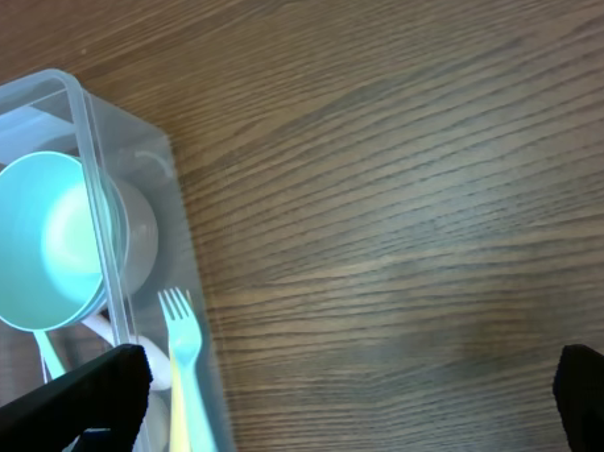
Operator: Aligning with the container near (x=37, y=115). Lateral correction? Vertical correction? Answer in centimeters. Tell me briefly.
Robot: Jog 20.4 centimeters left and 1.4 centimeters up.
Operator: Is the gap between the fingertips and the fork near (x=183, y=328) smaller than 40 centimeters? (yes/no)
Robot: Yes.
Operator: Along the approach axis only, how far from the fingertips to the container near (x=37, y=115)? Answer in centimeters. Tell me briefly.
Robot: Still 20.7 centimeters.
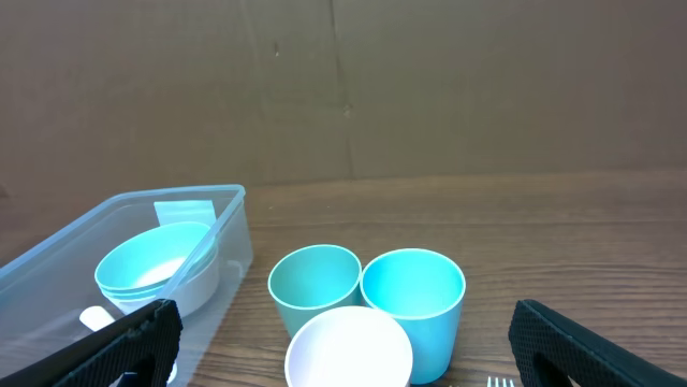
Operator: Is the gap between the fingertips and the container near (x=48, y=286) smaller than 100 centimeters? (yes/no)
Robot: Yes.
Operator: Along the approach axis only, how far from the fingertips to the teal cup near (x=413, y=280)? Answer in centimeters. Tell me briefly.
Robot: Still 16.4 centimeters.
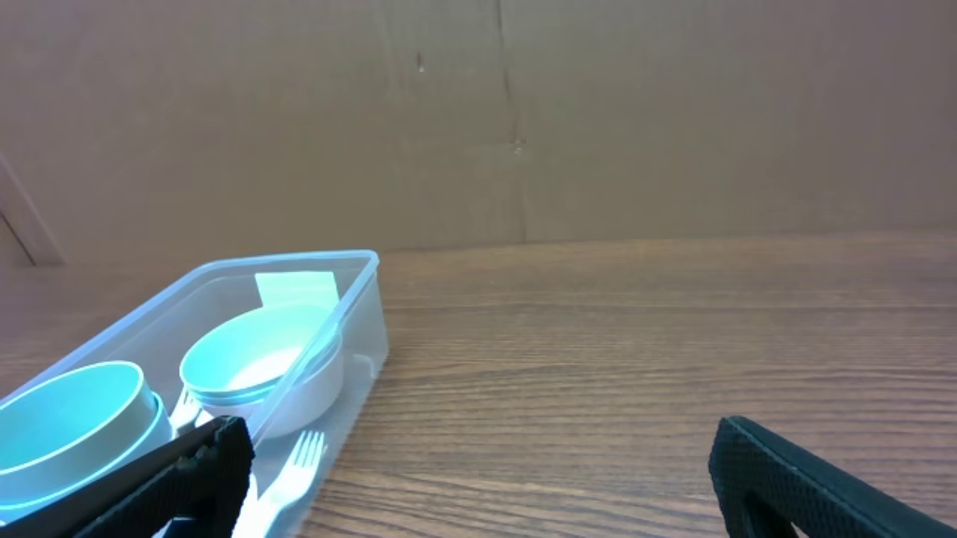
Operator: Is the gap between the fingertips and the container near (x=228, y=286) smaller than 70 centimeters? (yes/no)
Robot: Yes.
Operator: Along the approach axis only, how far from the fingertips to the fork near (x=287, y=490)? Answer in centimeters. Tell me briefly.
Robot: Still 15.0 centimeters.
